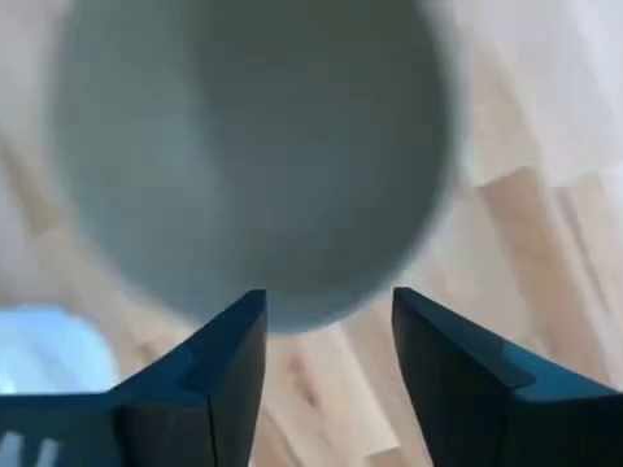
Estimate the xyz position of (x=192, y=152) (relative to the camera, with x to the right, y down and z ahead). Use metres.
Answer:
(-0.061, -0.042, 0.216)

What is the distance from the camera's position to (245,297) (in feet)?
0.324

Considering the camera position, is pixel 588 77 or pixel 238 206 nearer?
pixel 238 206

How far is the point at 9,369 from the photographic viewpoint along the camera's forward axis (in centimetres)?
35.8

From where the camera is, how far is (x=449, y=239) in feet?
1.004

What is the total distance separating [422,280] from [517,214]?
0.260ft

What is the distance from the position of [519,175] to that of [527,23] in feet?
0.311

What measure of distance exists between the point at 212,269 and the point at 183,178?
0.162 feet

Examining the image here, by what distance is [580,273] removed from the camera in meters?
0.299

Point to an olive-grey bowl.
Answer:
[260,155]

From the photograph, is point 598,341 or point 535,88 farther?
point 598,341

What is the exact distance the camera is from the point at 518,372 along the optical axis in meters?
0.065

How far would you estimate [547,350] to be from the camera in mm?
315

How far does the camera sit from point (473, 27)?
0.272 m

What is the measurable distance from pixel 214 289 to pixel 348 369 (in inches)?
7.16

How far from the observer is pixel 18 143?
1.111 ft

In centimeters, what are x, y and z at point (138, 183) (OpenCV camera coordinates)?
(-8.3, -2.4, 20.0)

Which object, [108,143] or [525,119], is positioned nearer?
[108,143]
